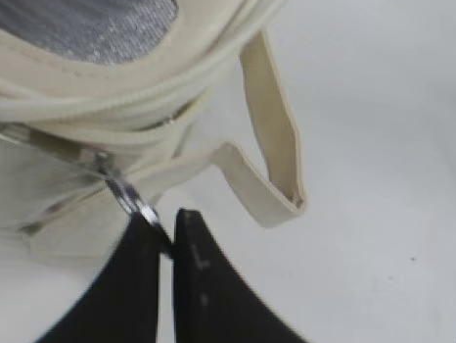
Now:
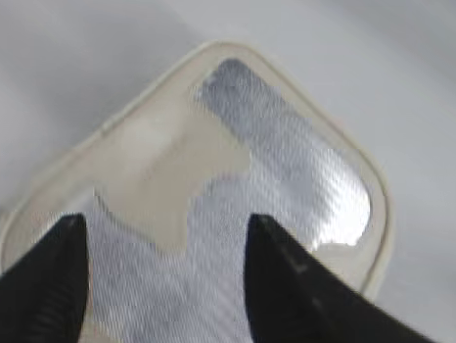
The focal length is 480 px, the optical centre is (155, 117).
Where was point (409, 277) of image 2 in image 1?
[368, 84]
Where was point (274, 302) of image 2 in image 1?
on the gripper
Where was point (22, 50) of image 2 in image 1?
out of view
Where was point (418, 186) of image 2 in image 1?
out of view
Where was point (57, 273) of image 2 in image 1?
on the gripper
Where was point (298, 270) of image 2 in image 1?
on the gripper
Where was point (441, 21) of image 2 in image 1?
out of view
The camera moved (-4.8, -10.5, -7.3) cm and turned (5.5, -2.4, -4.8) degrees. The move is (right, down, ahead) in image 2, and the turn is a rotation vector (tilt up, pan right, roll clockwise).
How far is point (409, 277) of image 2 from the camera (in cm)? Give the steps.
In image 1: (368, 84)
Lens distortion: small
Without the rotation = (368, 84) rotated by (-5.5, 2.4, 4.8) degrees = (393, 149)
Parallax in y = 149 - 277 = -128 px
Pixels from centre = 149 - 117 = 32 px
Depth = (focal length × move down - pixels from centre × move ahead) / parallax = (480 × (-10.5) - 32 × (-7.3)) / (-128) = (-5040 - (-233.6)) / (-128) = -4806.4 / (-128) = 37.5 cm
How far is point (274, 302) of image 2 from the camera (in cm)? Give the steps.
In image 1: it moves with the camera, so can't triangulate
Depth ≈ 9.5 cm
